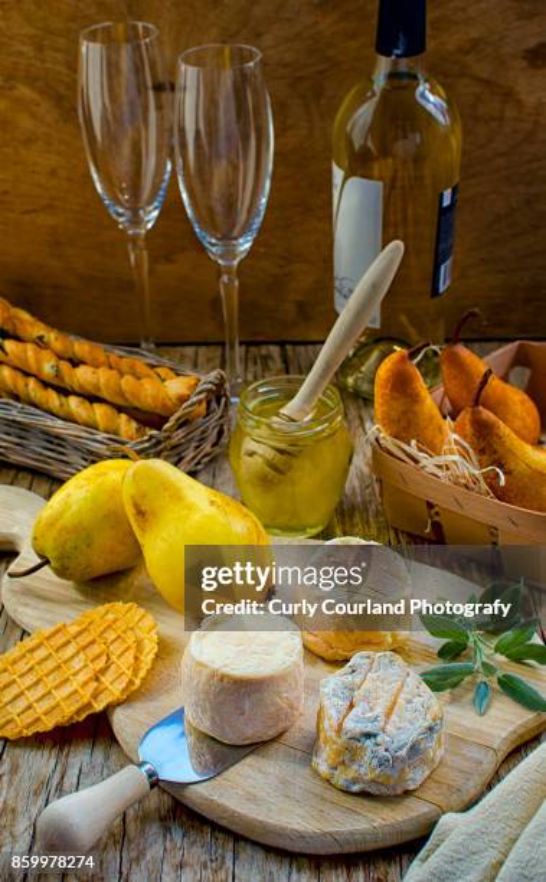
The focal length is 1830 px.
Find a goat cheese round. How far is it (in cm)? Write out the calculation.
Position in the image: (244, 678)
Edge pixels: (218, 738), (271, 616)
Size in pixels = √((271 − 218)² + (738 − 616)²) = 133 px
Physical size ≈ 6.5 cm
Depth = focal length × physical size ÷ size in pixels = 1830 × 6.5 ÷ 133 = 89.4 cm
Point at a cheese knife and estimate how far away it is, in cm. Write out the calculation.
Position in the image: (134, 783)
Edge pixels: (39, 840), (258, 745)
Size in pixels = √((258 − 39)² + (840 − 745)²) = 239 px
Physical size ≈ 11.2 cm
Depth = focal length × physical size ÷ size in pixels = 1830 × 11.2 ÷ 239 = 85.8 cm
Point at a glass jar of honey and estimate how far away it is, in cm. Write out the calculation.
Position in the image: (290, 457)
Edge pixels: (278, 376), (301, 536)
Size in pixels = √((301 − 278)² + (536 − 376)²) = 162 px
Physical size ≈ 9.3 cm
Depth = focal length × physical size ÷ size in pixels = 1830 × 9.3 ÷ 162 = 105.1 cm
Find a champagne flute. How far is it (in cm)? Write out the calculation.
Position in the image: (224, 163)
Edge pixels: (218, 45), (235, 397)
Size in pixels = √((235 − 218)² + (397 − 45)²) = 352 px
Physical size ≈ 21.2 cm
Depth = focal length × physical size ÷ size in pixels = 1830 × 21.2 ÷ 352 = 110.2 cm
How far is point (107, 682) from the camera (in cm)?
93.1
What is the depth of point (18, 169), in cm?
125.6
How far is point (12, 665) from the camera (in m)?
0.951
